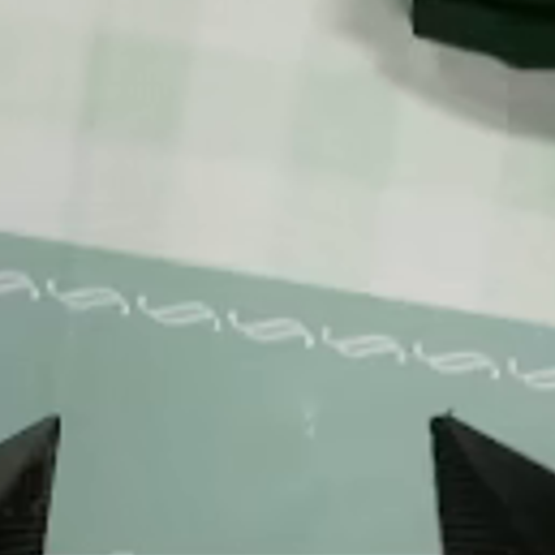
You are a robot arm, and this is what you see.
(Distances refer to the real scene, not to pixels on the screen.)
direct distance the spot at pixel x=49, y=195–the spot at pixel x=109, y=187	2 centimeters.
straight-line distance the spot at pixel x=527, y=294 to the spot at pixel x=131, y=518	17 centimeters.
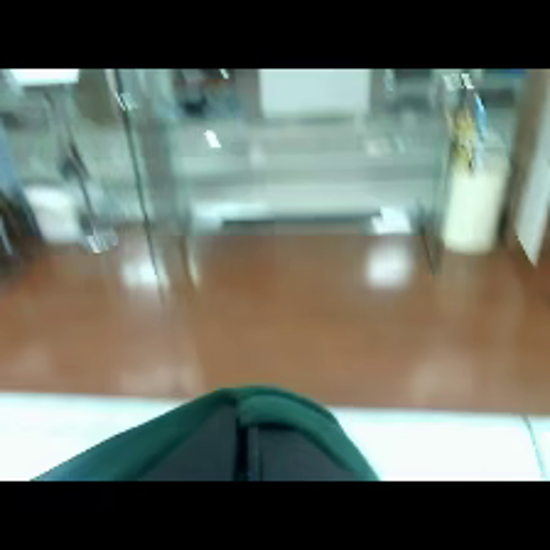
direct distance the spot at pixel x=440, y=457–the spot at pixel x=418, y=445	4 centimeters.
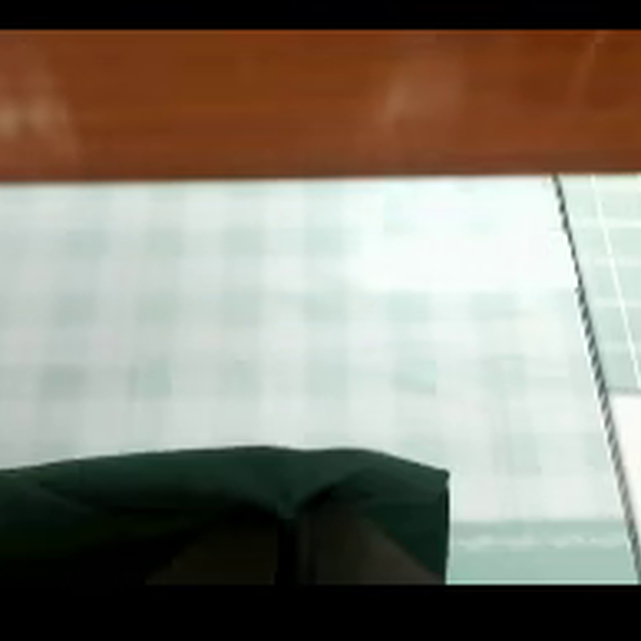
direct distance the spot at pixel x=292, y=318–the spot at pixel x=484, y=137	30 centimeters.
